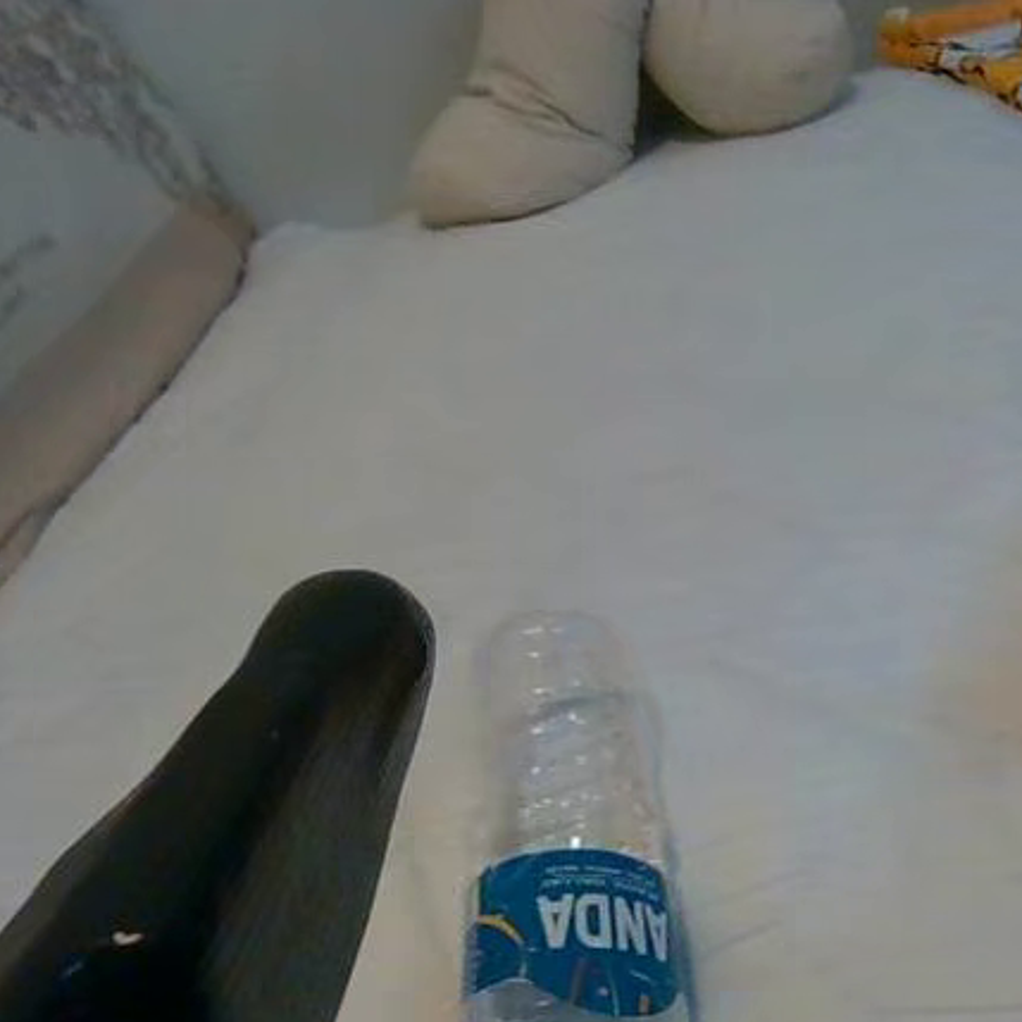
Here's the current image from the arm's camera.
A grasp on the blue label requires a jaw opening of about 5.6 centimeters.
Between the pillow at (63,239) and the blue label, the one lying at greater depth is the pillow.
